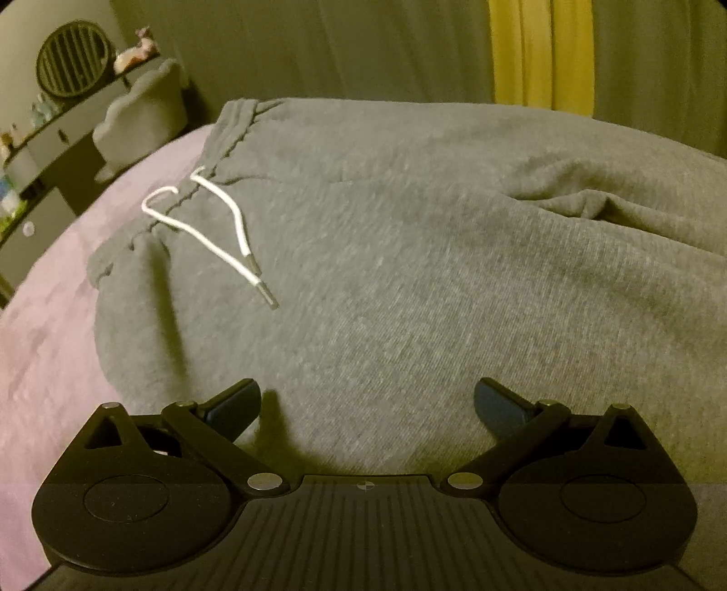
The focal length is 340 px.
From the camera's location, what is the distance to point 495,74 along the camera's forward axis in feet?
2.66

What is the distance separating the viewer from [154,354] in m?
0.17

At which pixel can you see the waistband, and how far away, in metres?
[229, 137], 0.371 metres

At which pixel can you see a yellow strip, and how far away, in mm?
(541, 50), 677 mm

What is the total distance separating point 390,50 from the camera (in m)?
0.85

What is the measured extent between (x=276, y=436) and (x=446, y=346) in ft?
0.29

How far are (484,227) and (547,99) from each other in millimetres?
943

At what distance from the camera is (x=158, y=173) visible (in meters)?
0.42

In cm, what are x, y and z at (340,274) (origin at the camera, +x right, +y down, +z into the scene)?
(-1.8, -1.5, 18.8)

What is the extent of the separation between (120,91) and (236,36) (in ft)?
1.63

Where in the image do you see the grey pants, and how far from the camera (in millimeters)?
(409, 273), 174 millimeters

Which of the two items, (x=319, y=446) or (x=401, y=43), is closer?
(x=319, y=446)

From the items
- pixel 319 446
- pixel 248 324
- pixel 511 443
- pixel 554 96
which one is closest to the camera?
pixel 511 443

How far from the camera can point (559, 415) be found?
3.32 inches

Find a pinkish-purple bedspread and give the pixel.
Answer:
(40, 328)

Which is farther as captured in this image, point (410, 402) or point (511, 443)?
point (410, 402)

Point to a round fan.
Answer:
(74, 59)

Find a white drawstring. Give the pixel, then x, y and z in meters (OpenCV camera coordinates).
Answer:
(205, 241), at (-0.134, -0.048, 0.246)

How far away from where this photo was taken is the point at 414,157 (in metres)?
0.21

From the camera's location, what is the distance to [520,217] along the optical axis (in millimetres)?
167

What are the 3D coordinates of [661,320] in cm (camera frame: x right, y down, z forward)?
(15.3, 1.0, 13.2)

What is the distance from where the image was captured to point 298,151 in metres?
0.30

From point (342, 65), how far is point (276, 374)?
1126 mm
